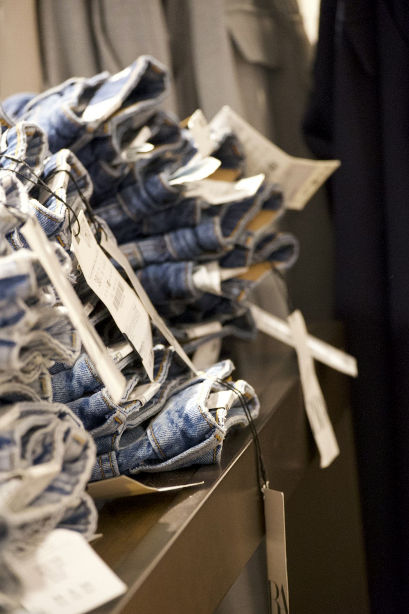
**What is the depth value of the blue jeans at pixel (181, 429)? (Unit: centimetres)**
Looks like 53.4 centimetres.

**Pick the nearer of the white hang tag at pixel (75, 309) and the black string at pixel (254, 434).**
Looks like the white hang tag.

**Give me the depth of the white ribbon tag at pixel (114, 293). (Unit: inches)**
Looks like 21.1 inches.

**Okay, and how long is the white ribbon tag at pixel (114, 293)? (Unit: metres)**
I'd guess 0.114 metres.

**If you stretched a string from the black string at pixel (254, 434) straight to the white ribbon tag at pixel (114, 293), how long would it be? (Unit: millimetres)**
It's about 137 millimetres.

